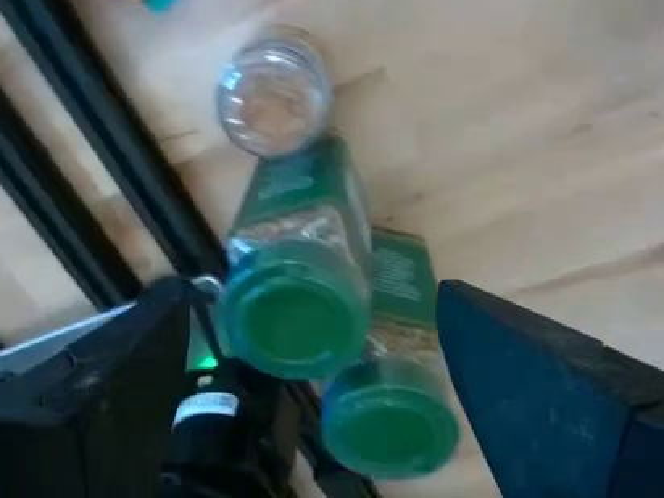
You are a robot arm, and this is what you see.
In a photo editor, should I drag the small jar located at 274,94 left or right to bring it horizontally closer to the green lid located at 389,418? right
If a robot that mixes up left and right were told to grab the one on the left in this view, which of the green lid or the small jar located at 274,94 would it grab? the green lid
